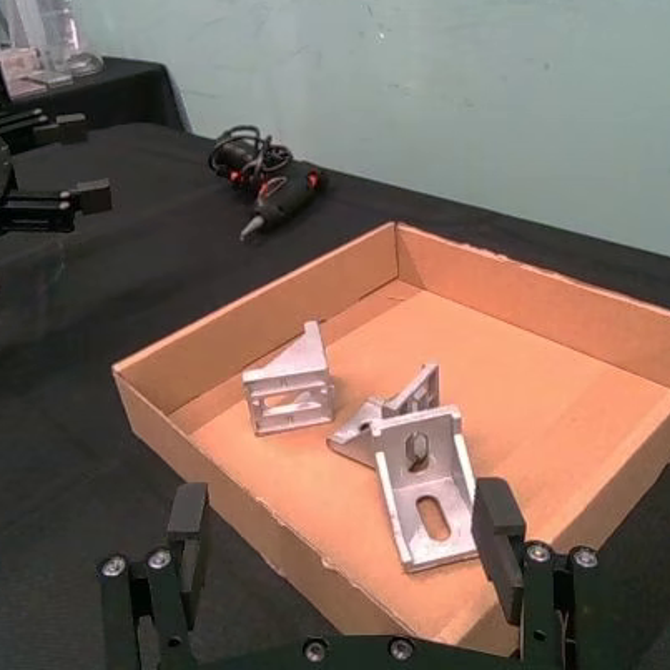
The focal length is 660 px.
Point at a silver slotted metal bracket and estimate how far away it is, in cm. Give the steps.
Pixel: (288, 391)
Edge pixels: (245, 388), (328, 369)
Apparent span = √((328 − 245)² + (388 − 369)²) = 85 px
Real span ≈ 3.9 cm
Distance from the camera = focal length × real span ÷ apparent span = 660 × 3.9 ÷ 85 = 30.3 cm
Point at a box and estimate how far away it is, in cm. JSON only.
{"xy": [581, 386], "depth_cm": 32.1}
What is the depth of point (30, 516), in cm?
29.0
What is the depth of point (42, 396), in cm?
36.8
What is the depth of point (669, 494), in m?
0.26
